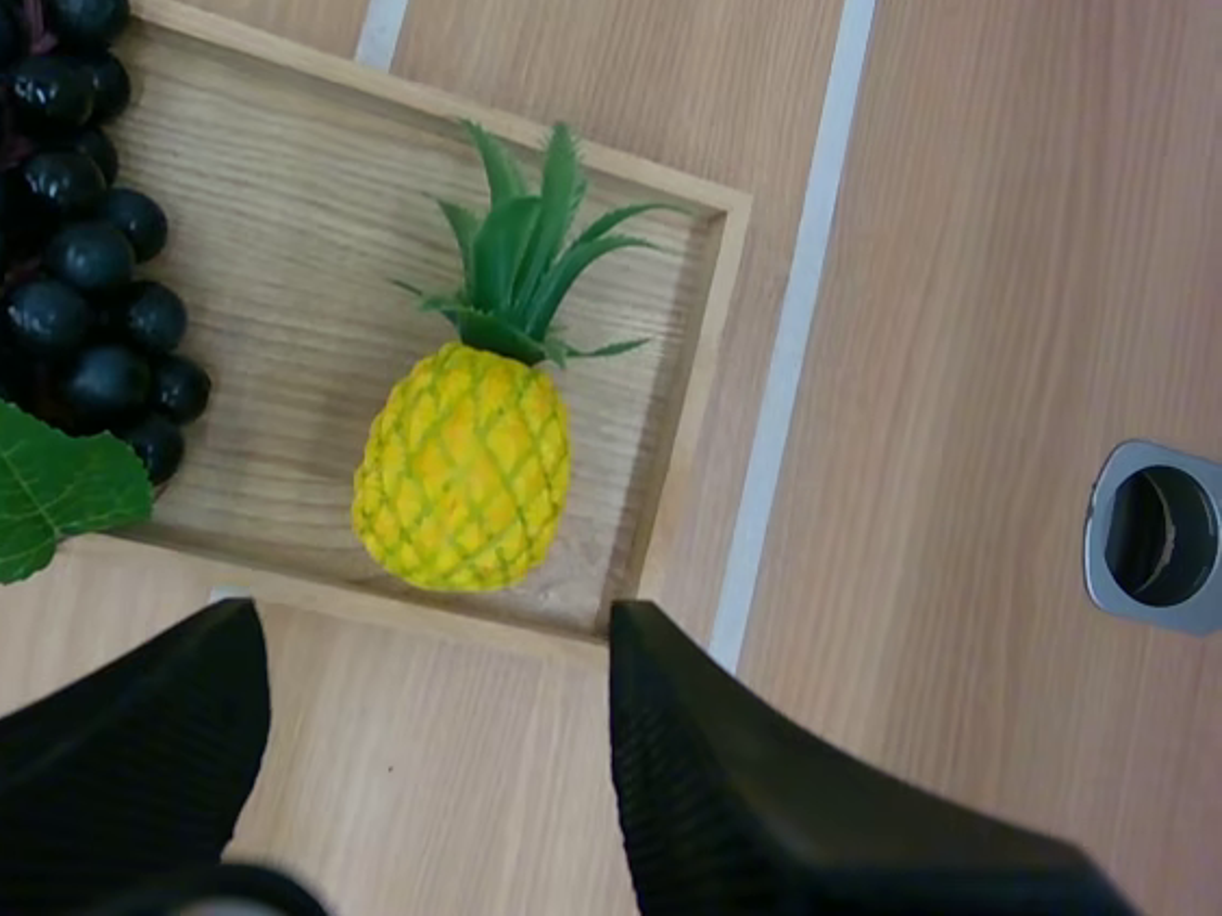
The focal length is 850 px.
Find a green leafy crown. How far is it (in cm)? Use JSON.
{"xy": [519, 263], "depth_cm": 22.0}
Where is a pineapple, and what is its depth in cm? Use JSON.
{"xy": [463, 480], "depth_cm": 21.0}
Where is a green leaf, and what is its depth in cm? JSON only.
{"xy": [9, 487], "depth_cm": 20.5}
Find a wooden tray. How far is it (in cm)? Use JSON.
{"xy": [294, 161], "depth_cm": 26.2}
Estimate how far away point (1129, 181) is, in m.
0.331
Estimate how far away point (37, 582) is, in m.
0.252
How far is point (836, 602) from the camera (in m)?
0.302
